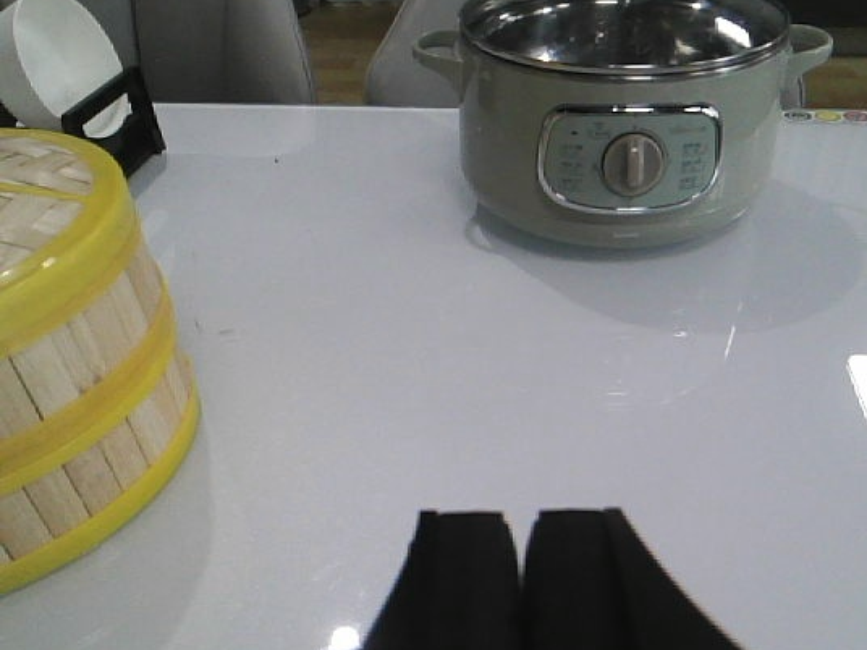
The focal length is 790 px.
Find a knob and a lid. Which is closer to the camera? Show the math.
Knob: pixel (634, 159), depth ≈ 51.8 cm
Lid: pixel (634, 29), depth ≈ 65.4 cm
Comparison: 51.8 < 65.4
Closer: knob
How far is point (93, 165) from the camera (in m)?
0.406
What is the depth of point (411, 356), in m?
0.506
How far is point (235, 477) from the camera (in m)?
0.427
